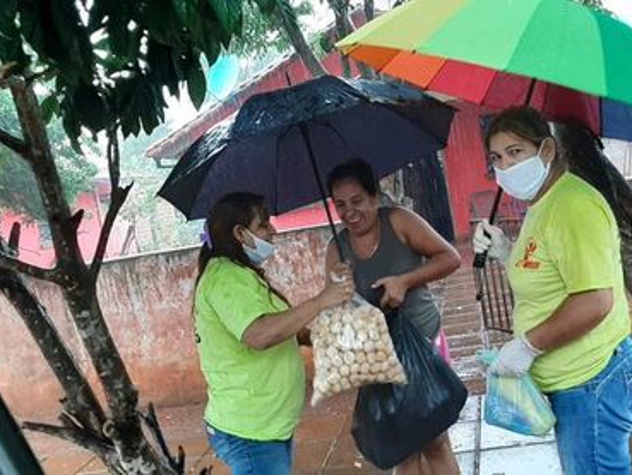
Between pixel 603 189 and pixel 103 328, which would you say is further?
pixel 603 189

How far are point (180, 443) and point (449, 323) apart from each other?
2.75m

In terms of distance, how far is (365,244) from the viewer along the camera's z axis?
2.72 m

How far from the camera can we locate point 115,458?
1.92m

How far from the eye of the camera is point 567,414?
7.06 ft

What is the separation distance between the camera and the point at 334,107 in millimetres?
2382

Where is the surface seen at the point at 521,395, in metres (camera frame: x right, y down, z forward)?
(0.64, 0.49, 2.17)

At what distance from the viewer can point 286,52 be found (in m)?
11.1

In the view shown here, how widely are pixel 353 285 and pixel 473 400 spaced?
295cm

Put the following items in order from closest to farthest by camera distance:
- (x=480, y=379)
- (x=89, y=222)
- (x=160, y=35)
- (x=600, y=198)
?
(x=160, y=35) → (x=600, y=198) → (x=480, y=379) → (x=89, y=222)

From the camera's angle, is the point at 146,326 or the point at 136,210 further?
the point at 136,210

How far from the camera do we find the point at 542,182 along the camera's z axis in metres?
2.21

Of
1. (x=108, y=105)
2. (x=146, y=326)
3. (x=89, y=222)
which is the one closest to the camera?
(x=108, y=105)

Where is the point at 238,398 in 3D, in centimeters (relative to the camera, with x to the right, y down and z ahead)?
(-25, 52, 235)

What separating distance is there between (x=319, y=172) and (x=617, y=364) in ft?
4.54

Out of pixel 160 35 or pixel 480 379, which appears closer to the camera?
pixel 160 35

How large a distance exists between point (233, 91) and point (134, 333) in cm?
707

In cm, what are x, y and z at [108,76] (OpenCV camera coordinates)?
(-48, -37, 171)

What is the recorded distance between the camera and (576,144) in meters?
2.47

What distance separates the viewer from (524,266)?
2.16m

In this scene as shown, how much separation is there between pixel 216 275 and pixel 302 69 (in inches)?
418

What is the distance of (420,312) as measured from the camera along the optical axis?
8.96ft

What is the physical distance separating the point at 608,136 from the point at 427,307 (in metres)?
0.94
